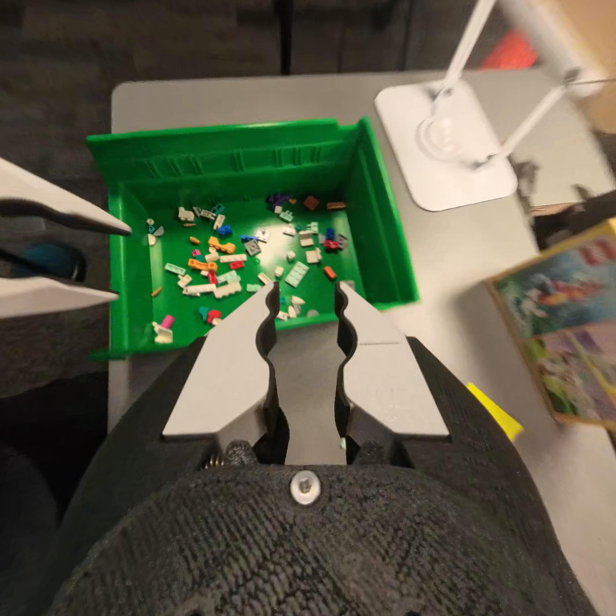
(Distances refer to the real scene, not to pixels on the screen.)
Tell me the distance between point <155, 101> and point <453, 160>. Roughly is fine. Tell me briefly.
The distance from point <155, 101> to point <453, 160> is 45 centimetres.
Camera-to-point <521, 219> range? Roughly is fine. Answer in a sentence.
The distance from the camera to point <521, 219> comes out to 38 centimetres.
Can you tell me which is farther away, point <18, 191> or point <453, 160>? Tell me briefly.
For point <18, 191> versus point <453, 160>, the deeper object is point <453, 160>.
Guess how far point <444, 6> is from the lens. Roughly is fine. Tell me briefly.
The scene depth at point <444, 6> is 146 centimetres.
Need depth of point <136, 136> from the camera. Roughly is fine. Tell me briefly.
The distance from the camera to point <136, 136> is 25 centimetres.
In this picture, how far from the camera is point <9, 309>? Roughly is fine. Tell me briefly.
Measured from the camera, point <9, 309> is 11 centimetres away.
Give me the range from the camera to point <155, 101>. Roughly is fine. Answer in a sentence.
From the viewpoint of this photo, point <155, 101> is 38 centimetres away.
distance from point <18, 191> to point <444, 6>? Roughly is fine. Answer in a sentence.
The segment joining point <18, 191> and point <444, 6> has a length of 230 centimetres.
